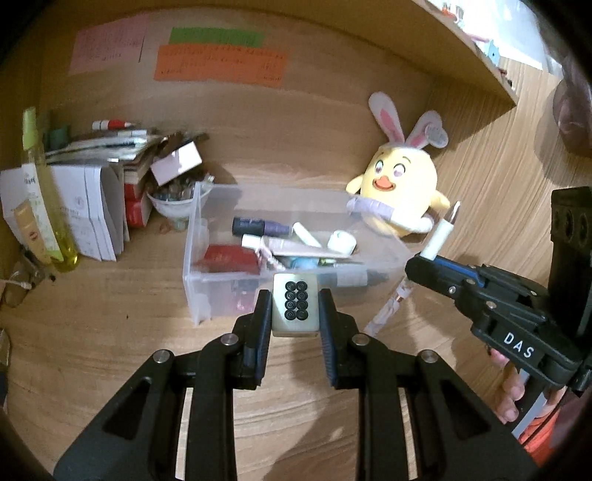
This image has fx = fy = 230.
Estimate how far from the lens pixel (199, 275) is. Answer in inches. Pixel (199, 275) sits about 6.6 inches away.
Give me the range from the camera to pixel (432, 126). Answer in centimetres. Around 35.2 centimetres.
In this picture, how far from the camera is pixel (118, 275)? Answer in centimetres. Estimated at 22.0 centimetres.
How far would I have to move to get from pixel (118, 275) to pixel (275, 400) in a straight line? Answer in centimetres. 23.3 centimetres
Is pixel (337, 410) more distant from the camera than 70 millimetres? Yes
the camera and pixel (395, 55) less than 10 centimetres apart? No
